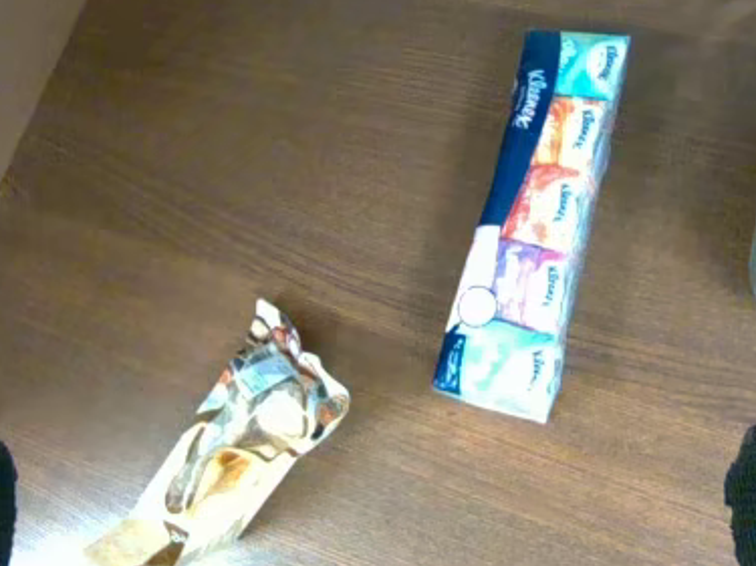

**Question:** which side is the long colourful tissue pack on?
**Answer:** right

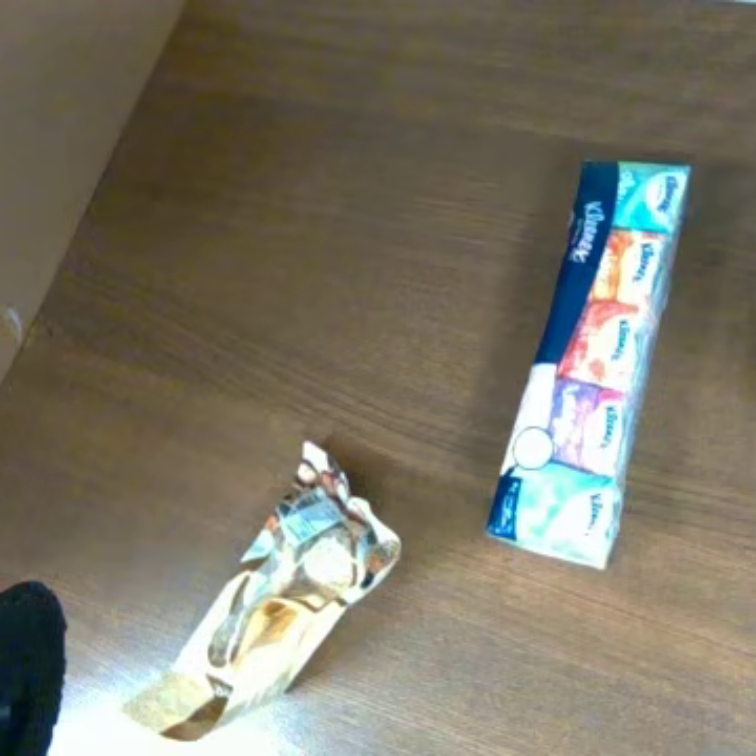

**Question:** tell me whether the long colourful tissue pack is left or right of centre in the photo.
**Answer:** right

